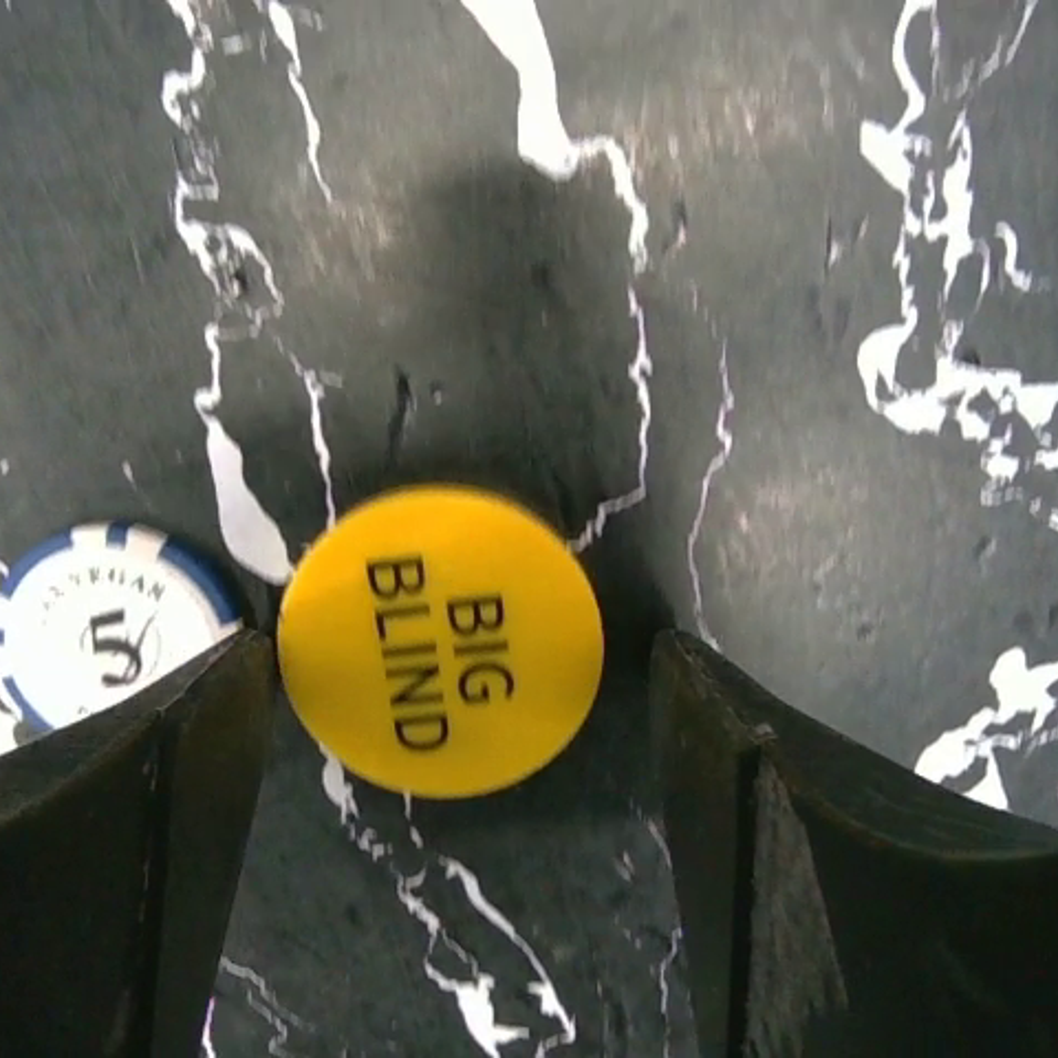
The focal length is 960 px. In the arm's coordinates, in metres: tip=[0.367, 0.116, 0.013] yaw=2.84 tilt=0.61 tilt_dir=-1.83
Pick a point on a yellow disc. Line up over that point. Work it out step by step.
Yellow disc: at (437, 618)
Where the gripper would land: (456, 651)
Offset right in the picture: about -0.002 m
Offset up in the picture: about 0.008 m
Picture right, in the arm's axes = (cos(yaw), sin(yaw)) = (cos(2.84), sin(2.84)) = (-0.955, 0.297)
Picture up, in the arm's axes = (-sin(yaw), cos(yaw)) = (-0.297, -0.955)
Move = offset right * picture right + offset up * picture up = -0.002 * (-0.955, 0.297) + 0.008 * (-0.297, -0.955) = (0.000, -0.008) m
New position = tip + move = (0.367, 0.116) + (0.000, -0.008) = (0.367, 0.108) m
Length of the move = sqrt(0.000^2 + (-0.008)^2) = 0.008 m
Lined up already (within 0.02 m)? 0.008 < 0.02, so yes
